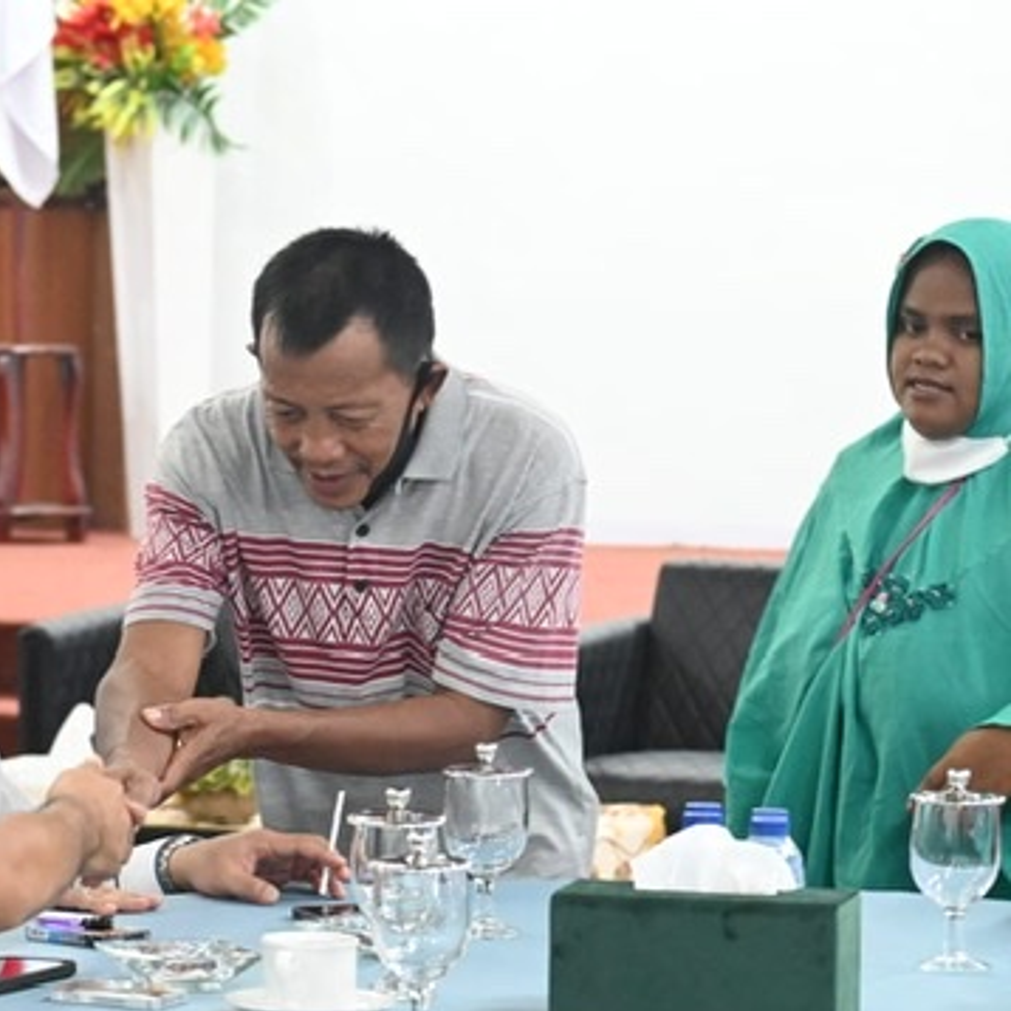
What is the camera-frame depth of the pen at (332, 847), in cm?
503.3
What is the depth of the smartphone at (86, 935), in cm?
463.1
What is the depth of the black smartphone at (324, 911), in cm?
478.4
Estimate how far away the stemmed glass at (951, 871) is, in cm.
446.5
